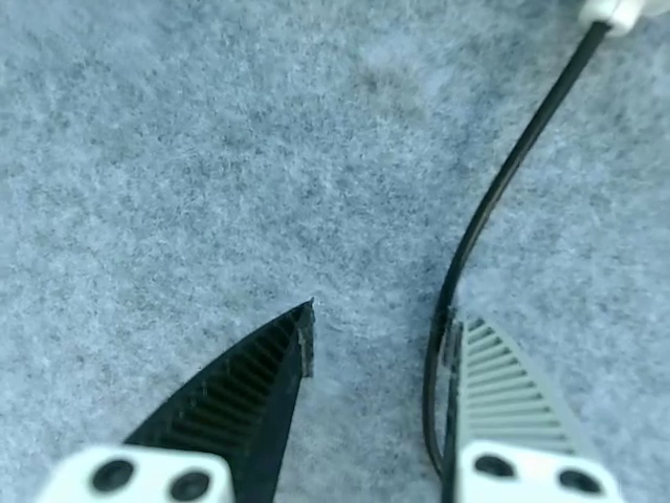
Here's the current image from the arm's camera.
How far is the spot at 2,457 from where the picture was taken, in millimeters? Maybe 170 millimeters.
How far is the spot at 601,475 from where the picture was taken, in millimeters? Maybe 71 millimeters.
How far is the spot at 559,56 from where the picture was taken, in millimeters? Maybe 107 millimeters.
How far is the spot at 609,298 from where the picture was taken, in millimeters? Maybe 114 millimeters.
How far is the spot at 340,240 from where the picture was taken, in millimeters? Maybe 127 millimeters.
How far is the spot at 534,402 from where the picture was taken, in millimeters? Maybe 89 millimeters.
